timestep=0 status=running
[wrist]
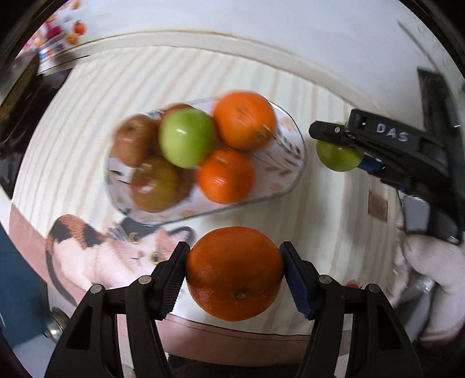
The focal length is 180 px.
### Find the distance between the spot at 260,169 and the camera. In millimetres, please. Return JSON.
{"result_mm": 252}

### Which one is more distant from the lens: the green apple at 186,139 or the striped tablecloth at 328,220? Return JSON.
{"result": "striped tablecloth"}

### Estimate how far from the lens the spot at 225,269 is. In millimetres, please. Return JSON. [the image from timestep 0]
{"result_mm": 86}

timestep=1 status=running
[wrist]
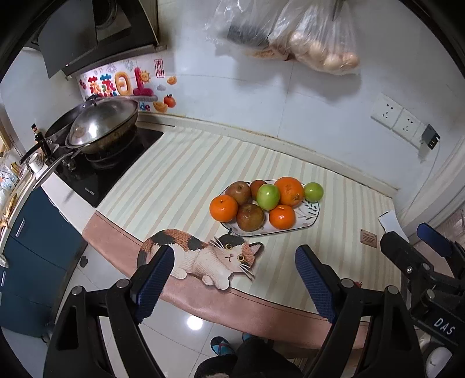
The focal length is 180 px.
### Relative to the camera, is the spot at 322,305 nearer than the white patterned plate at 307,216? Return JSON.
{"result": true}

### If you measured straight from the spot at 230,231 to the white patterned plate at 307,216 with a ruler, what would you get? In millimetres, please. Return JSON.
{"result_mm": 211}

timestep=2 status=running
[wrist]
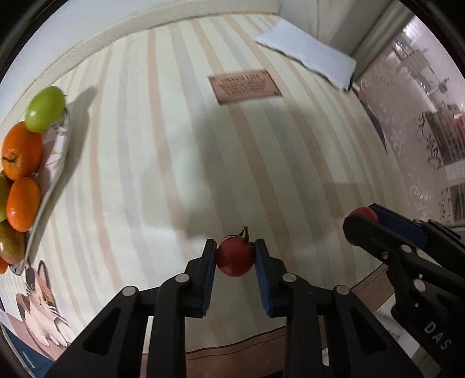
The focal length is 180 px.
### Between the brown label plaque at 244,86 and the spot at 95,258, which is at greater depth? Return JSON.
{"result": "brown label plaque at 244,86"}

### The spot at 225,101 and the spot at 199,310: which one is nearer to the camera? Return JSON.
{"result": "spot at 199,310"}

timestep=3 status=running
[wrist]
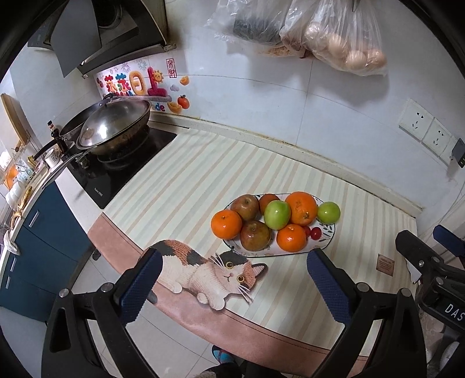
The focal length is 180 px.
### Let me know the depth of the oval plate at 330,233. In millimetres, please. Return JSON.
{"result_mm": 376}

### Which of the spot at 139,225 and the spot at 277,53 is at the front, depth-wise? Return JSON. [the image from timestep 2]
{"result": "spot at 139,225"}

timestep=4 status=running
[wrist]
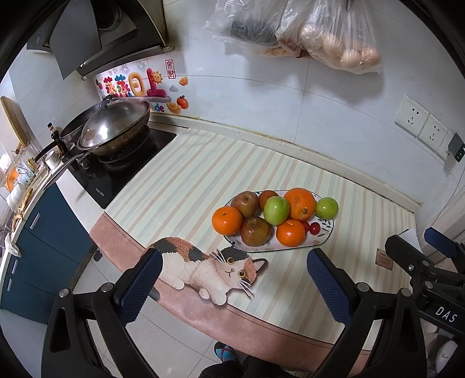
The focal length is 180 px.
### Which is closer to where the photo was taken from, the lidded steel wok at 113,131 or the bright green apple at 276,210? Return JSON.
{"result": "bright green apple"}

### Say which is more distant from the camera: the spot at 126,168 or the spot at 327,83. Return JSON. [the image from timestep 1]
{"result": "spot at 126,168"}

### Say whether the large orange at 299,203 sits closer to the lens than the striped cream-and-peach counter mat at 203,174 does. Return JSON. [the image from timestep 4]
{"result": true}

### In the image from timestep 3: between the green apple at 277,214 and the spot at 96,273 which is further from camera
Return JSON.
{"result": "spot at 96,273"}

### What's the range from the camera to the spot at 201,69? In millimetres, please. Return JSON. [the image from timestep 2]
{"result_mm": 172}

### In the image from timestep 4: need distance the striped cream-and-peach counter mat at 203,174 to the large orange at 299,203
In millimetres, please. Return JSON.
{"result_mm": 296}

